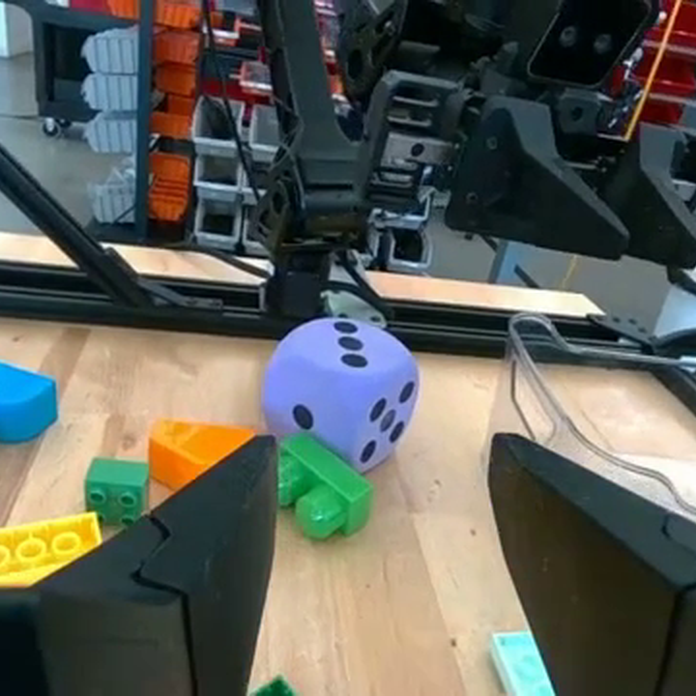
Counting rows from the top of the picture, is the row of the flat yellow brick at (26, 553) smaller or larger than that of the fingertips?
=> larger
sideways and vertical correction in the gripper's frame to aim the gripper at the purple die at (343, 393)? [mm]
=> 1 millimeter right; 101 millimeters down
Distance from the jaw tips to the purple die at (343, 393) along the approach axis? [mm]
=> about 251 millimeters
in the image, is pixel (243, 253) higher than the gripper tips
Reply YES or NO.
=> YES
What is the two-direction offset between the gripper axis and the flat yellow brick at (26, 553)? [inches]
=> 6.1 inches left; 5.5 inches down
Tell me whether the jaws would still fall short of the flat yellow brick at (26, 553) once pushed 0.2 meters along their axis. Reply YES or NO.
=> NO
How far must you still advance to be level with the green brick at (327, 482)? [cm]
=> about 21.7 centimeters
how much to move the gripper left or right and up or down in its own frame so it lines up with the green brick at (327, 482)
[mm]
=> 8 millimeters left; 143 millimeters down
